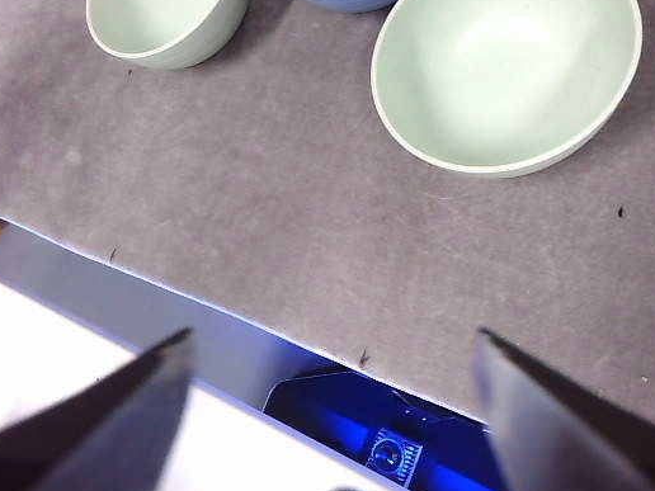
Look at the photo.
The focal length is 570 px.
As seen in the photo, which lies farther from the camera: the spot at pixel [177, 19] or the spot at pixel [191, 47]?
the spot at pixel [177, 19]
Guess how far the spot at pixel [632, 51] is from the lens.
26.9 cm
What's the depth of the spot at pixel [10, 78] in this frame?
54.6 cm
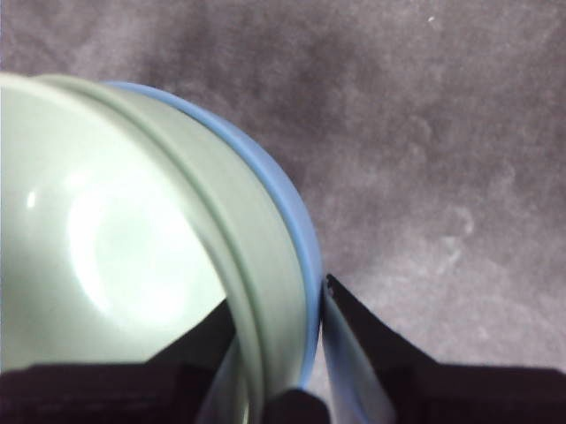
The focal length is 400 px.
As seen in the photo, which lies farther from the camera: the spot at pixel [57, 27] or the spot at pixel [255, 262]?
the spot at pixel [57, 27]
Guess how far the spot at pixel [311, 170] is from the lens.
16.8 cm
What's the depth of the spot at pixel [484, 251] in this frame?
15.4 cm
